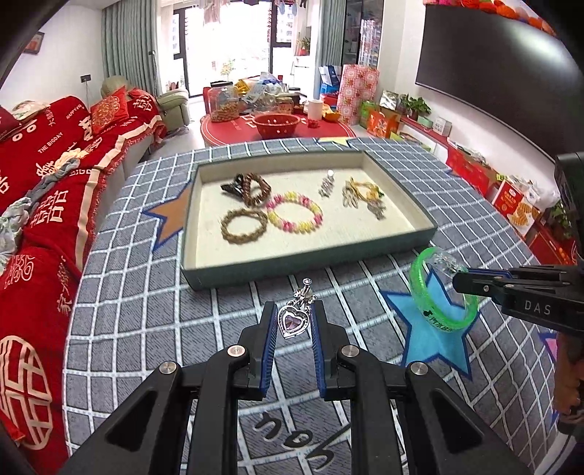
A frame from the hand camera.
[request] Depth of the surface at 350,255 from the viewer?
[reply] 22.4 cm
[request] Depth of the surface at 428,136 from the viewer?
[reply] 160.5 cm
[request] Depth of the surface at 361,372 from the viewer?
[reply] 6.4 cm
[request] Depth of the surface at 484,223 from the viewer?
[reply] 30.9 cm
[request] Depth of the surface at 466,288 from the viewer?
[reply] 15.0 cm
